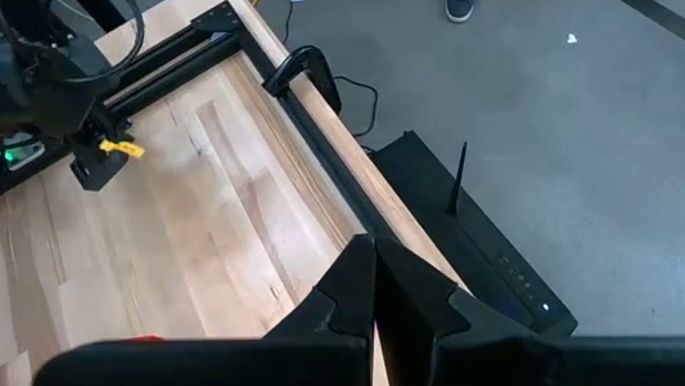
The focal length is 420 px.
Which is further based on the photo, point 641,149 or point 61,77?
point 641,149

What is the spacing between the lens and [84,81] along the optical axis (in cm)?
35.0

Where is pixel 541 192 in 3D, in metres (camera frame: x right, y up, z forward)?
(0.602, 0.003, 1.265)

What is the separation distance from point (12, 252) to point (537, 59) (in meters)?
1.55

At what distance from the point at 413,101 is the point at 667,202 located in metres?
0.82

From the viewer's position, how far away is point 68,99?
343mm

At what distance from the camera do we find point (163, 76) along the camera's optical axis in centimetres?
54.2

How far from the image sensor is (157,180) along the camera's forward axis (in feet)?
1.61

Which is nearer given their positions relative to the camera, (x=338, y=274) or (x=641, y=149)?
(x=338, y=274)

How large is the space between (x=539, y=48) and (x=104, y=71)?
1492 millimetres

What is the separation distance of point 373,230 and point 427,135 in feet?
3.53

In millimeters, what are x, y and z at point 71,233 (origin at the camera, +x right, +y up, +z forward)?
(-317, -47, 484)

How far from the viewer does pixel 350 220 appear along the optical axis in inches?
16.48

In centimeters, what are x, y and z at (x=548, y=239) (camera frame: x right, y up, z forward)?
(58.9, -13.4, 120.4)

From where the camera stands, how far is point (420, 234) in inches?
15.71

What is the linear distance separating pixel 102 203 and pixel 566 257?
115.0 centimetres

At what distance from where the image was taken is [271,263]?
41.8cm

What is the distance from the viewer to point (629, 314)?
1.09 m

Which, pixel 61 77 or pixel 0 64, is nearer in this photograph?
pixel 0 64

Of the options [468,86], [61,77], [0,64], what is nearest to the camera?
[0,64]

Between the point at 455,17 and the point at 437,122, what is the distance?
0.46 meters

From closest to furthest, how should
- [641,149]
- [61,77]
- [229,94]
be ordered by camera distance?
[61,77]
[229,94]
[641,149]

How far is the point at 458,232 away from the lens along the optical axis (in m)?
0.75
